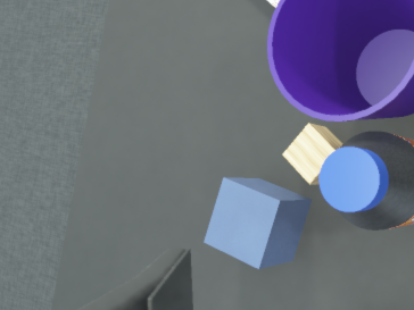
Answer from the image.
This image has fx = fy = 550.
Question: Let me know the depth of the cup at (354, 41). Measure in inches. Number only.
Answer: 13.5

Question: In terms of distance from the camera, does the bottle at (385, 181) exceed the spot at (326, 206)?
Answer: nope

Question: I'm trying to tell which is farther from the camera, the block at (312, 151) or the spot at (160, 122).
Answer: spot at (160, 122)

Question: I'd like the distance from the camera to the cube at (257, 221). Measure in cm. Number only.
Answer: 34.9

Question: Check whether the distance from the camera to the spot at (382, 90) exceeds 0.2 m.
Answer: yep

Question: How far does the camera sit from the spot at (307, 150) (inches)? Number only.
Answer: 13.7

